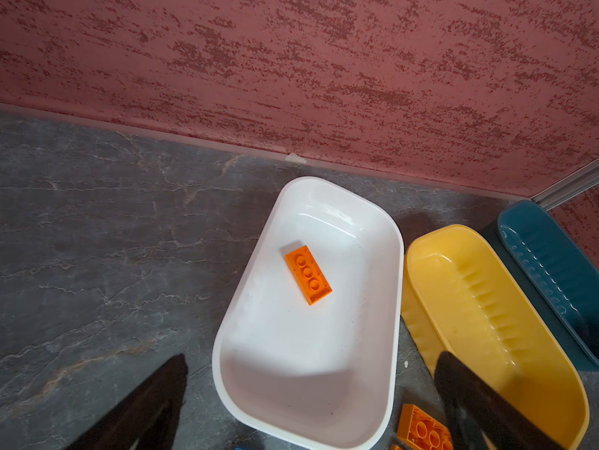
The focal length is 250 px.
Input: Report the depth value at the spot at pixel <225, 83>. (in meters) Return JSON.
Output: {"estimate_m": 0.331}
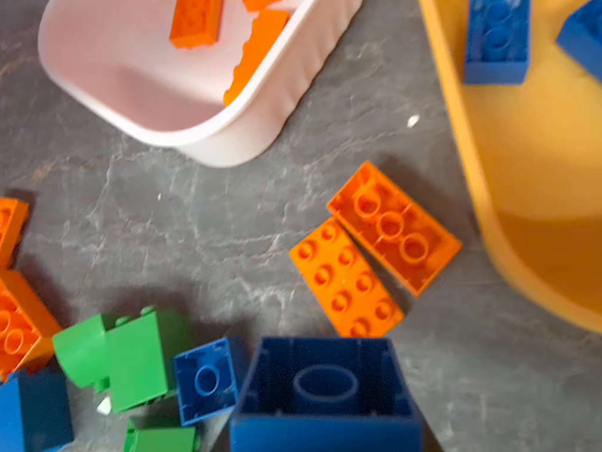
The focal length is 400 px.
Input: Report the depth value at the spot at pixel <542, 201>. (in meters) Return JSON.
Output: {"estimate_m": 0.200}
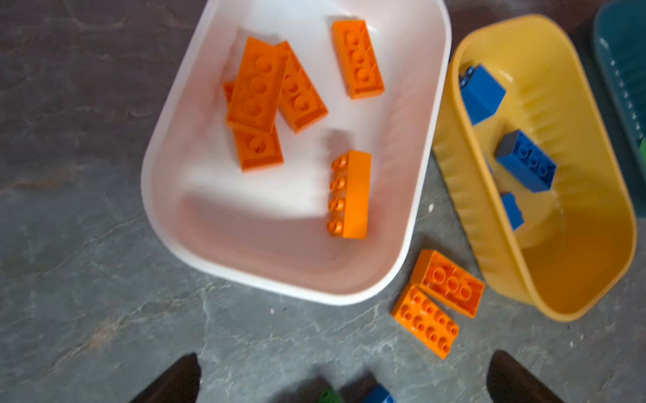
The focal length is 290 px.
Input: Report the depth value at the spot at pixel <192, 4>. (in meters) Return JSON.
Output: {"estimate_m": 0.241}
